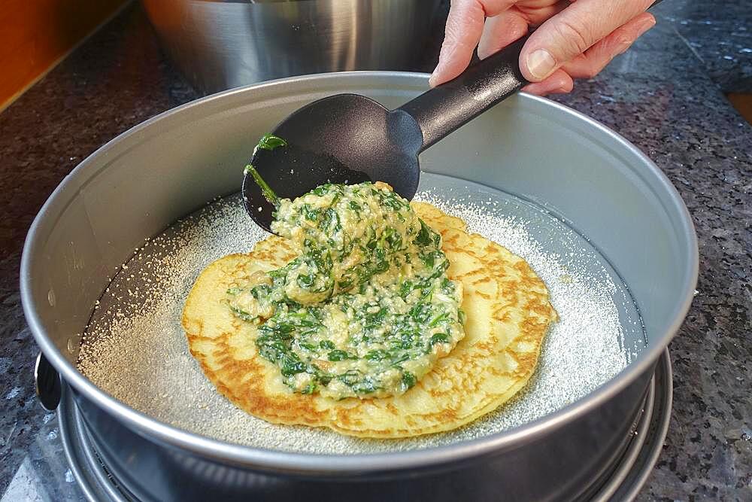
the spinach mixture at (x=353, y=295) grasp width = 9.7cm
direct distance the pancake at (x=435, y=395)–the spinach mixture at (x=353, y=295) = 6.1cm
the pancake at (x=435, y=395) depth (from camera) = 39.5cm
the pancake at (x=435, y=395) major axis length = 14.7cm
